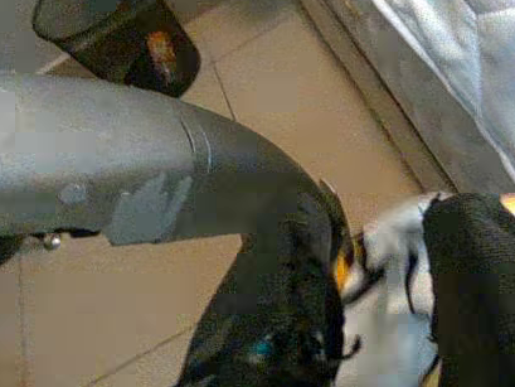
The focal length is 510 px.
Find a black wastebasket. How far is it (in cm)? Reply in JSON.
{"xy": [117, 17], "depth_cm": 94.9}
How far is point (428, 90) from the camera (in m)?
0.388
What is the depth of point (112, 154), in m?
0.296
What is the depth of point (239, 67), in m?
1.069
